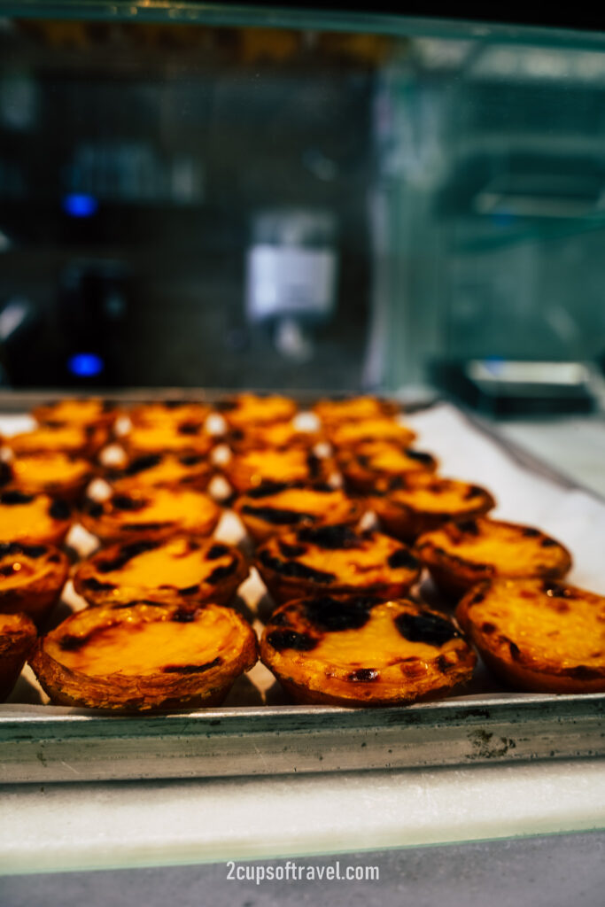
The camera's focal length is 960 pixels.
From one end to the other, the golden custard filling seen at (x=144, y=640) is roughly 2.6 inches.
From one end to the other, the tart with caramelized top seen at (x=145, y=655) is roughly 2.9 inches.
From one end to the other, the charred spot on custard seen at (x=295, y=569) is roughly 1.2 inches.
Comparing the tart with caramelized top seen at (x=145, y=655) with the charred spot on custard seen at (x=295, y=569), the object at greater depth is the charred spot on custard.
